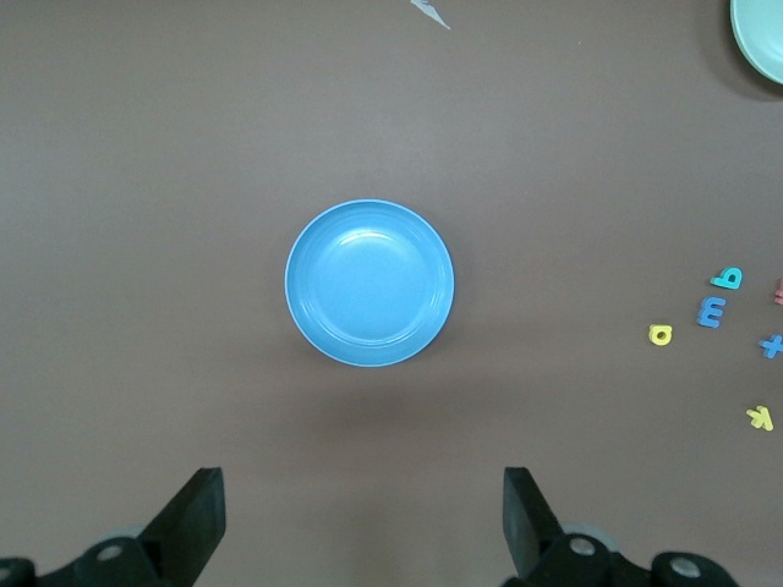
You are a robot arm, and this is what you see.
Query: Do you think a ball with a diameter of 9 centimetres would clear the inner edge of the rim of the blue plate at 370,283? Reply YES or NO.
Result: YES
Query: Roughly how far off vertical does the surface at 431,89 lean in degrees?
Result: 90
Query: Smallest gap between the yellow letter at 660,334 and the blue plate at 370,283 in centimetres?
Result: 25
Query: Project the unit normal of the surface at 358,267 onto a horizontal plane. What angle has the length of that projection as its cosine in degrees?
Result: 89
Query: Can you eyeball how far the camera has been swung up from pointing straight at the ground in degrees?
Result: 8
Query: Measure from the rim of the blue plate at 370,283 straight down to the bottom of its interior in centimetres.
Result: 2
